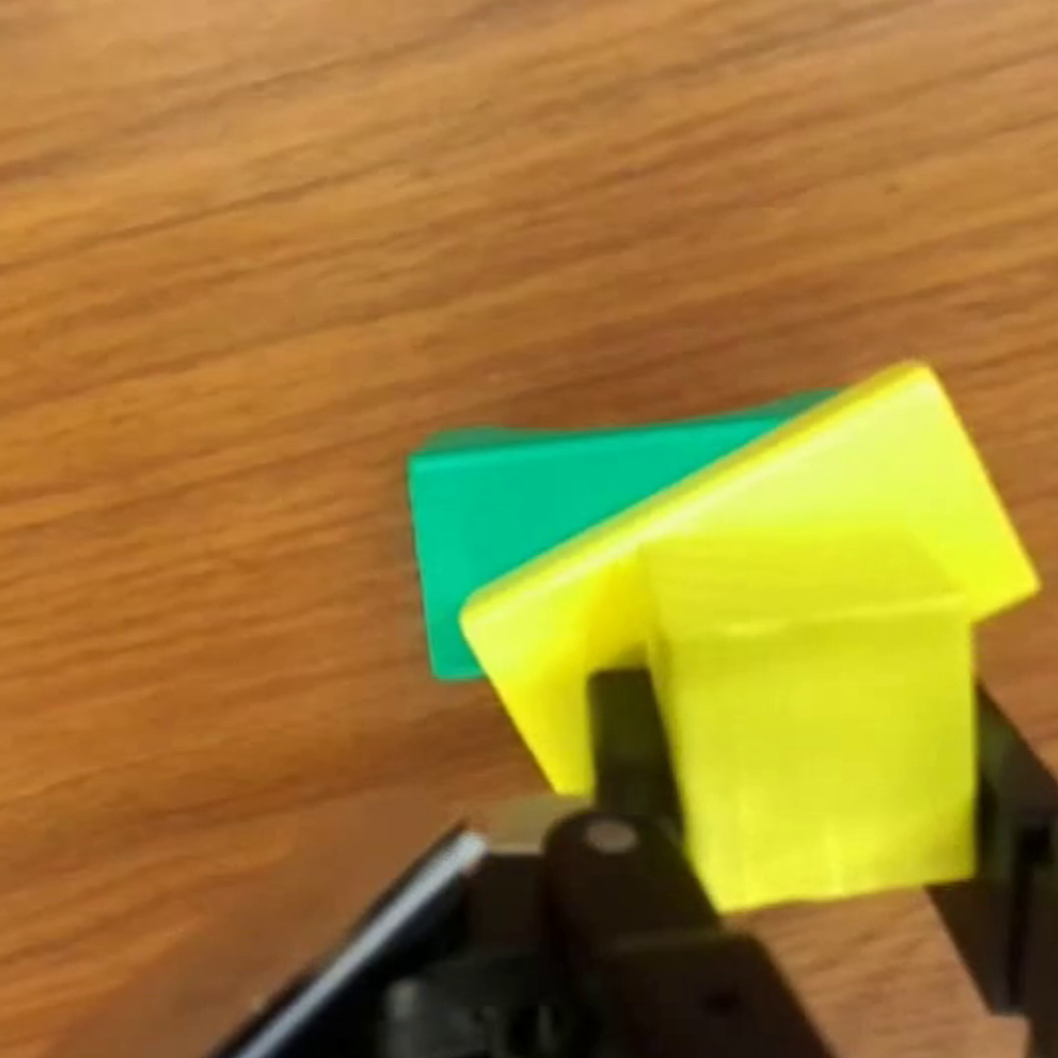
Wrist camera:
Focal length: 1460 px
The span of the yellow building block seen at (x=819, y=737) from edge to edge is 0.030 m.
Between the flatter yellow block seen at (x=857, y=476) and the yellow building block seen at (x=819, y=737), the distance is 0.034 m.
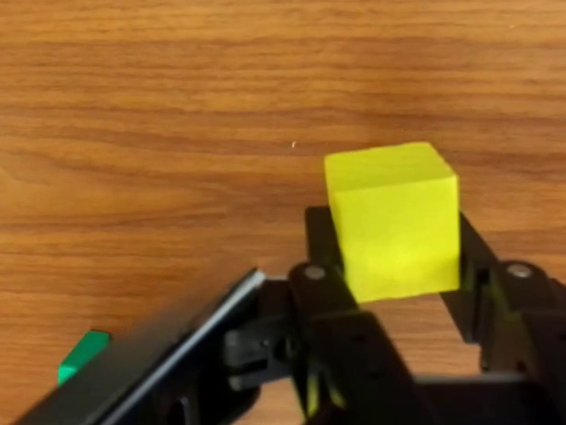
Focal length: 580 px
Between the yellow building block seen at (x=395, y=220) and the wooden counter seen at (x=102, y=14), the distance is 0.157 m.
